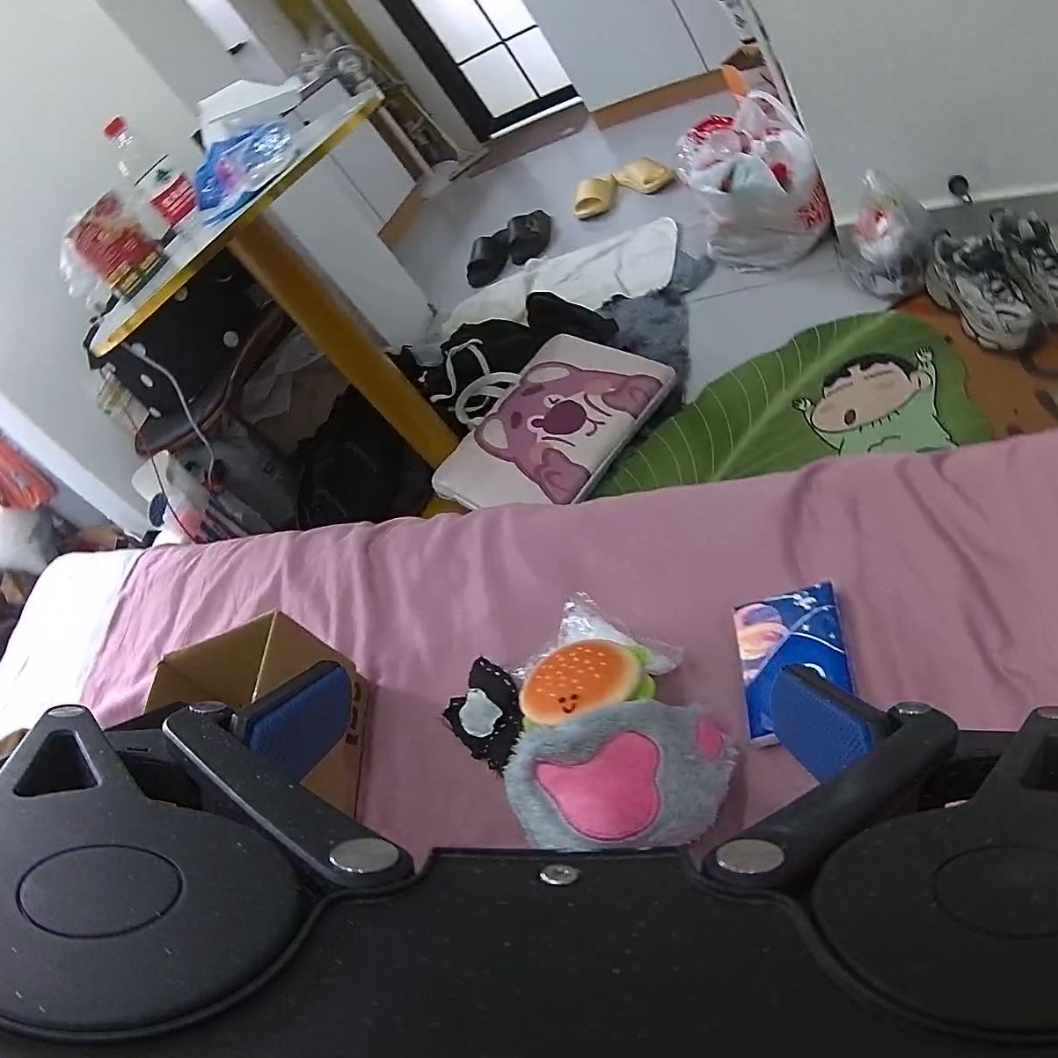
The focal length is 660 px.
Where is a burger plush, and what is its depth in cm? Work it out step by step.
Pixel: (585, 682)
Opposite edges: (519, 696), (644, 661)
Size in pixels = √((644 − 519)² + (696 − 661)²) = 130 px
Real size ≈ 6.0 cm
Distance = focal length × real size / size in pixels = 660 × 6.0 / 130 = 30.5 cm
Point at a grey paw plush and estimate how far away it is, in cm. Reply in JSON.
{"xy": [620, 778], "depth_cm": 24.4}
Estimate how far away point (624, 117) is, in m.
2.118
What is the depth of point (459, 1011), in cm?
3.8
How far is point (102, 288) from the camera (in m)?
1.099
